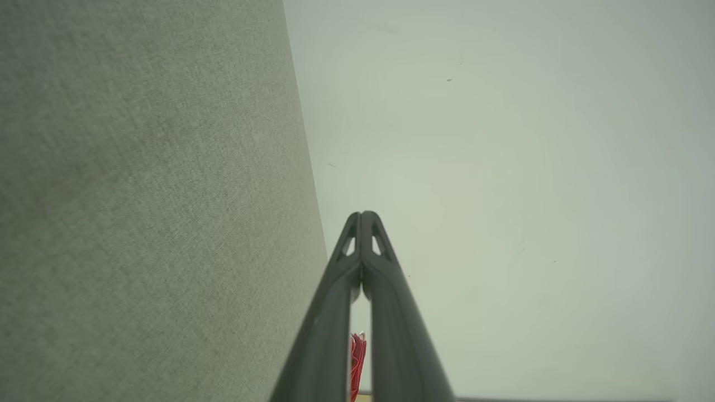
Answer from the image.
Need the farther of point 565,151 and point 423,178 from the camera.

Point 423,178.

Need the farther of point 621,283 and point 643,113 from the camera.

Point 621,283.

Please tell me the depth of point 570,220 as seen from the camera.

Roughly 349mm.

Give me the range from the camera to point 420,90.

Roughly 363mm.

